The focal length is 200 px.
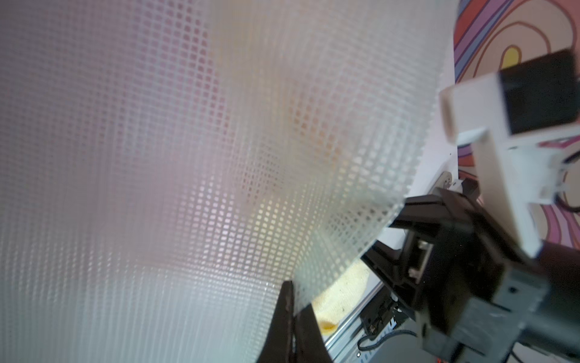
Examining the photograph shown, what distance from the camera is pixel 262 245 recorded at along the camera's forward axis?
0.386ft

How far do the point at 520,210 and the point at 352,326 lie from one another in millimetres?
319

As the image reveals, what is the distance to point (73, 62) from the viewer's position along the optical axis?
0.257ft

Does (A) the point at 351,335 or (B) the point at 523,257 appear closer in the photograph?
(B) the point at 523,257

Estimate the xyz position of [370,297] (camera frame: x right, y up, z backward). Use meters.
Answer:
(0.137, -0.188, -0.344)

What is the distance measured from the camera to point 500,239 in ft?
0.351

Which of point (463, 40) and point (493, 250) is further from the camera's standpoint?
point (463, 40)

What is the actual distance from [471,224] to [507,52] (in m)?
0.410

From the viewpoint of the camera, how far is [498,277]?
95 mm

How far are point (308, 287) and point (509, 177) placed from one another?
112mm

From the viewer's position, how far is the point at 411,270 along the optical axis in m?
0.142

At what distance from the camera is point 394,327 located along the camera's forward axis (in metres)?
0.394

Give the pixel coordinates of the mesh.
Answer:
(188, 189)

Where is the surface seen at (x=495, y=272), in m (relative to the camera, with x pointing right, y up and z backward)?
(0.099, -0.042, -0.097)

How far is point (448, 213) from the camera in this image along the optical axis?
0.125 meters

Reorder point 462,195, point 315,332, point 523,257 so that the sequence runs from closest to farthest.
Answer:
point 315,332, point 523,257, point 462,195

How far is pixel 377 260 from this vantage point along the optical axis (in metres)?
0.153

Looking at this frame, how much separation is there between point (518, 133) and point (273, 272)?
0.467 ft
